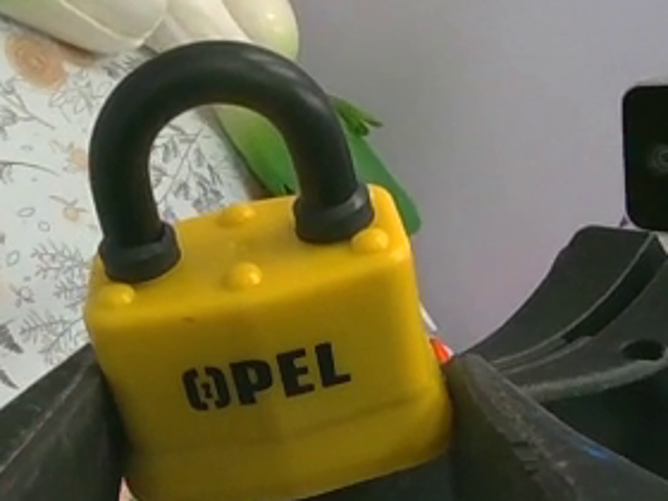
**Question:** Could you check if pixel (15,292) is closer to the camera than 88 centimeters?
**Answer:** Yes.

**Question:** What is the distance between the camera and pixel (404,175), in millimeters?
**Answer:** Roughly 754 millimeters.

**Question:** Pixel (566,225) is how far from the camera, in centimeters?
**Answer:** Roughly 71.1 centimeters.

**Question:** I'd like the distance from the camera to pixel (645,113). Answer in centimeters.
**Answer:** Roughly 25.2 centimeters.

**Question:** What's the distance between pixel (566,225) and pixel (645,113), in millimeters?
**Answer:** Roughly 469 millimeters.

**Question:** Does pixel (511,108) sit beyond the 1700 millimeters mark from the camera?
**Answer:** No.

